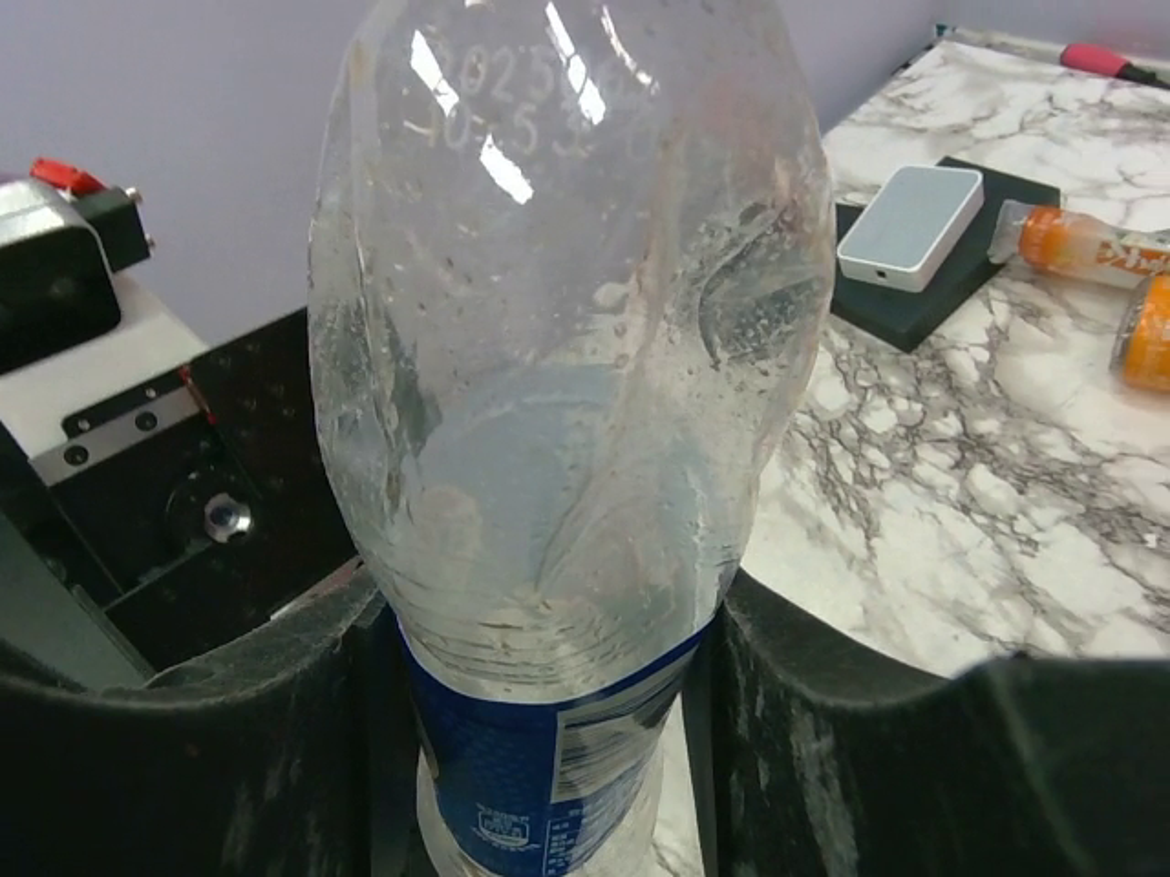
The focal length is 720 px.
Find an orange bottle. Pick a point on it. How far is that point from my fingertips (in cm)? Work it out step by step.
Where the fingertips would meet: pixel (562, 537), depth ≈ 14.9 cm
Orange bottle: pixel (1057, 242), depth ≈ 44.5 cm
Forward = object depth - fingertip depth = 44.5 - 14.9 = 29.6 cm
Right of the fingertips ≈ 29.9 cm
Down from the fingertips ≈ -14.6 cm
Distance = √(forward² + right² + down²) = √(29.6² + 29.9² + (-14.6)²) = 44.5 cm
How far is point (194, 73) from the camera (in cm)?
50.3
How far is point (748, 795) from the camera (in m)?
0.07
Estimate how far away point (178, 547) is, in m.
0.21
